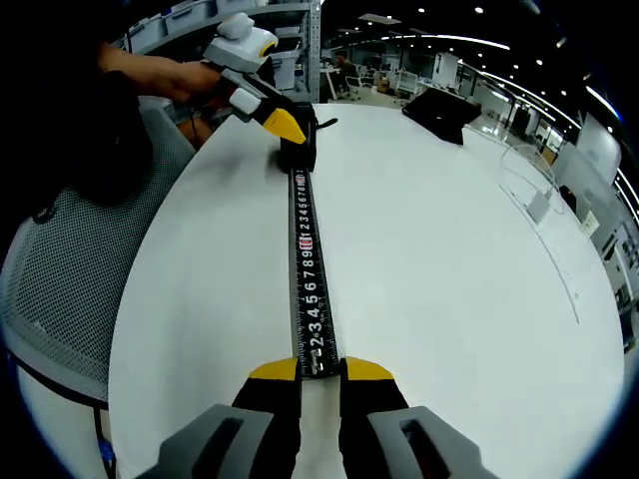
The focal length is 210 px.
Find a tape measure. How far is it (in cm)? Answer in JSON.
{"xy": [318, 358], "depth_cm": 11.0}
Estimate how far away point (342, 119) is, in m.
0.41
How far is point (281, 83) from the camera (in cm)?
89.8
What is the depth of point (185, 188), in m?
0.25
